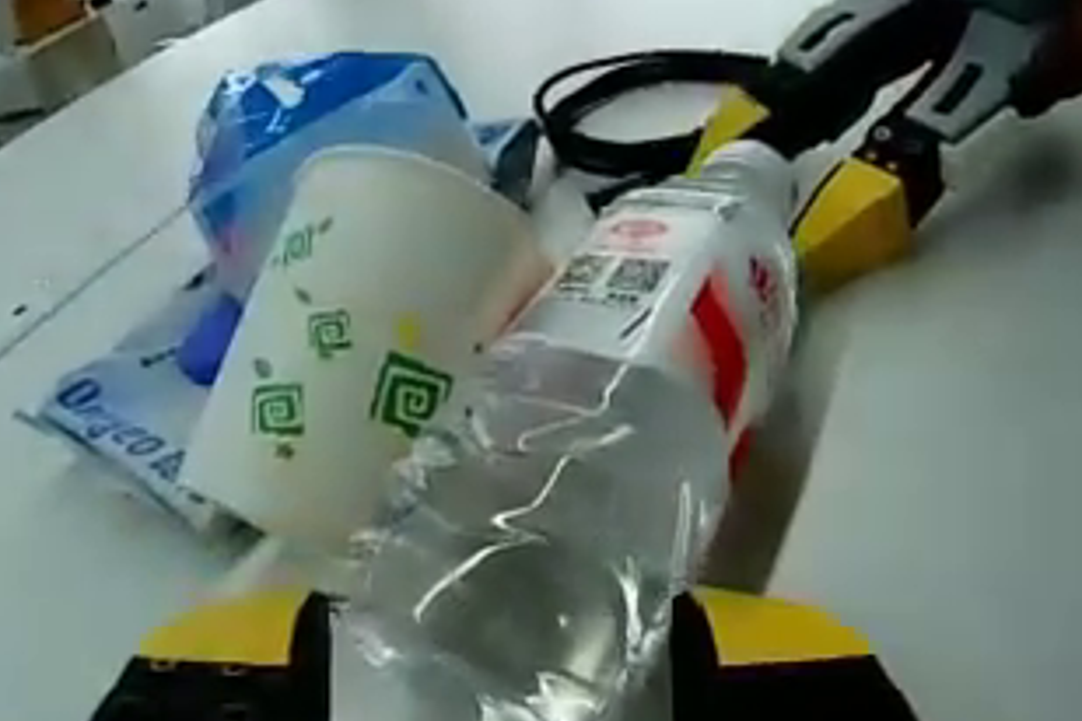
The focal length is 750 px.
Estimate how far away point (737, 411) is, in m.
0.148
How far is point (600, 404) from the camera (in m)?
0.133
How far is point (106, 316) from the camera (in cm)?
32.6
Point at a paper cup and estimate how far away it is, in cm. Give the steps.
Position in the image: (397, 267)
Opposite edges: (253, 519), (453, 169)
Span in pixels = sqrt((453 - 253)**2 + (519 - 169)**2) = 403 px
Real span ~ 8.7 cm
Distance = focal length * real span / span in pixels = 750 * 8.7 / 403 = 16.2 cm
